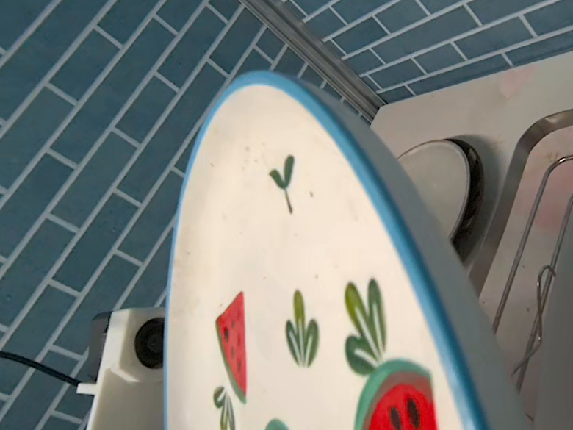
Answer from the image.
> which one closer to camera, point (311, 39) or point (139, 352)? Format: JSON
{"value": "point (139, 352)"}
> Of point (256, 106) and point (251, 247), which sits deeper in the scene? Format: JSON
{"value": "point (251, 247)"}
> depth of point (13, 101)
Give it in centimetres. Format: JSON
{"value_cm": 72}
